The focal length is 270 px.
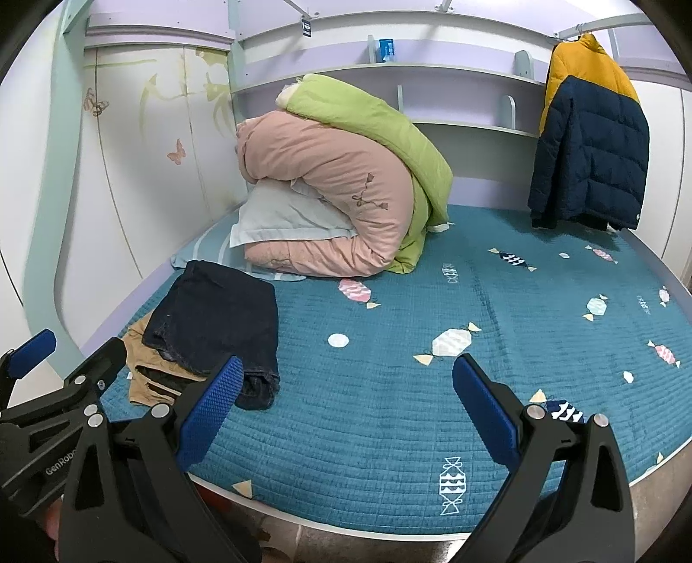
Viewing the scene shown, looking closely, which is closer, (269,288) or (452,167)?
(269,288)

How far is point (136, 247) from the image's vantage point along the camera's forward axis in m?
0.64

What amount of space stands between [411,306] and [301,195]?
1.358ft

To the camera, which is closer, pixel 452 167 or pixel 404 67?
pixel 404 67

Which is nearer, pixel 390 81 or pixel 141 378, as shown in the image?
pixel 141 378

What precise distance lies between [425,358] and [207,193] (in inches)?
39.28

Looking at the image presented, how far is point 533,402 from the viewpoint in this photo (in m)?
0.36

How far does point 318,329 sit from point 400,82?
997mm

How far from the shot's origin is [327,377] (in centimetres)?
47.9

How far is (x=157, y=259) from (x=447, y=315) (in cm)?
89.3

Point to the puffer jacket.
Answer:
(587, 143)

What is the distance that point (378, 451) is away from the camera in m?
0.35

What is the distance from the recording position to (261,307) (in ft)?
1.91

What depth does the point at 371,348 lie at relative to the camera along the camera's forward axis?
1.745ft

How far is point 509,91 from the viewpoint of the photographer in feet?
2.41

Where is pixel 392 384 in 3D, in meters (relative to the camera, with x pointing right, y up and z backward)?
(0.085, -0.184, -0.454)

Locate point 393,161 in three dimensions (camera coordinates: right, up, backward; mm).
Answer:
(124, 312, -633)

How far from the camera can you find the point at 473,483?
0.899 feet
